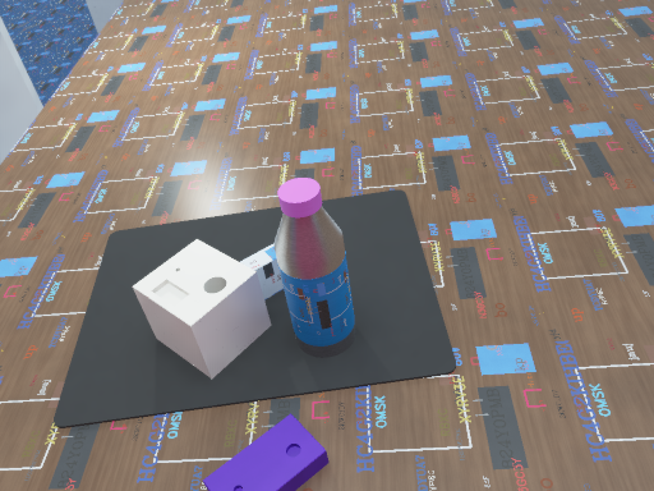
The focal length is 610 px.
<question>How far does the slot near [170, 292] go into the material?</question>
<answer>0.5 centimetres.</answer>
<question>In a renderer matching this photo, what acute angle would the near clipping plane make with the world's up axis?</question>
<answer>41°.</answer>
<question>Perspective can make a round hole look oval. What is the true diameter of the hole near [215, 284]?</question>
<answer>1.9 centimetres.</answer>
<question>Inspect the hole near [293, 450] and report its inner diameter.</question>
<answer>1.1 centimetres.</answer>
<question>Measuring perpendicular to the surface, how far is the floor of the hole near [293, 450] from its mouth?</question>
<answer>0.4 centimetres.</answer>
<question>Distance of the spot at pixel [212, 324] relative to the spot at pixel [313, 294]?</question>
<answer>8.7 centimetres.</answer>
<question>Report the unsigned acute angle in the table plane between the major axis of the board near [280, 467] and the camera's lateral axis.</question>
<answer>39°.</answer>
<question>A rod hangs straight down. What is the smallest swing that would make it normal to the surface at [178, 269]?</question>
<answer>0°.</answer>
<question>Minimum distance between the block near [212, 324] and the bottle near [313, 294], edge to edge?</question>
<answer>2.5 centimetres.</answer>
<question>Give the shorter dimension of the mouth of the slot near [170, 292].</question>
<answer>1.6 centimetres.</answer>
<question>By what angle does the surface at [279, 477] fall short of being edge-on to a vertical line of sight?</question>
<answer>89°.</answer>
